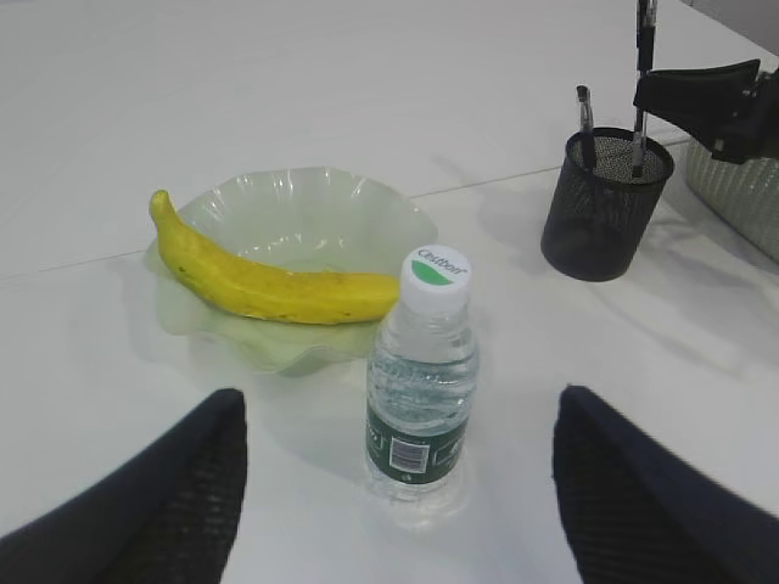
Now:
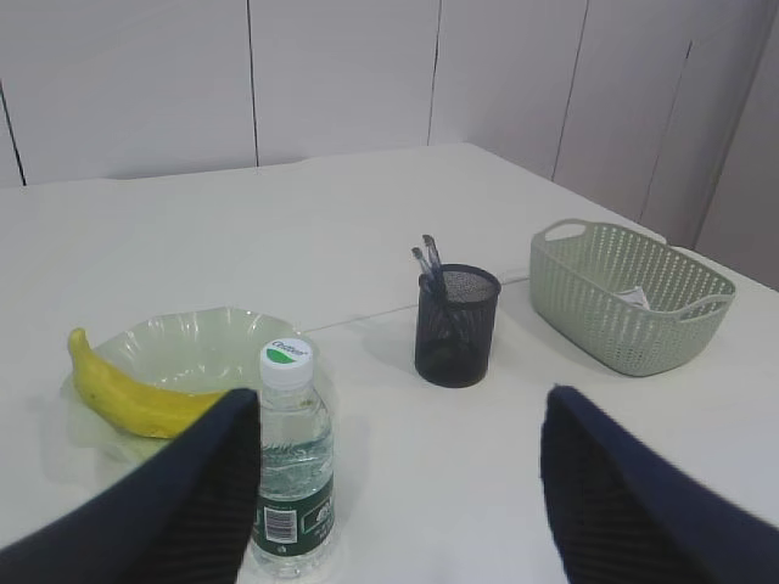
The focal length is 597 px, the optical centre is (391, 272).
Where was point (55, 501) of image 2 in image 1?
[147, 383]
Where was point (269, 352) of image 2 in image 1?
[415, 265]
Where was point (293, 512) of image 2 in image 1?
[426, 447]
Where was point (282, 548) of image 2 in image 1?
[408, 476]
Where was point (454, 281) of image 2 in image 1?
[609, 151]
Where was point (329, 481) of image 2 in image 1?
[467, 417]
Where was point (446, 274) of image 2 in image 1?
[600, 140]
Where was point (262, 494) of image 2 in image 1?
[391, 426]
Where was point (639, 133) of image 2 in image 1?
out of view
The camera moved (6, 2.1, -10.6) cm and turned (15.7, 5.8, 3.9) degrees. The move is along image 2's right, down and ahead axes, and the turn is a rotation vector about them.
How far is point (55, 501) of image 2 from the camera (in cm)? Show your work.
Match in image 1: (147, 383)
Lens distortion: small
Without the rotation = (147, 383) rotated by (-15.7, -5.8, -3.9) degrees = (58, 599)
Disparity in y = 599 - 501 = 98 px
Pixels from centre = 599 - 272 = 327 px
Depth = (focal length × move down - pixels from centre × move ahead) / disparity = (597 × 2.1 - 327 × (-10.6)) / 98 = (1253.7 - (-3466.2)) / 98 = 4719.9 / 98 = 48.2 cm
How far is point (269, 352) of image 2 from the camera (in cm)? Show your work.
Match in image 1: (415, 265)
Lens distortion: small
Without the rotation = (415, 265) rotated by (-15.7, -5.8, -3.9) degrees = (359, 433)
Disparity in x = 359 - 269 = 90 px
Pixels from centre = 359 - 391 = -32 px
Depth = (focal length × move right - pixels from centre × move ahead) / disparity = (597 × 6 - (-32) × (-10.6)) / 90 = (3582 - 339.2) / 90 = 3242.8 / 90 = 36.0 cm
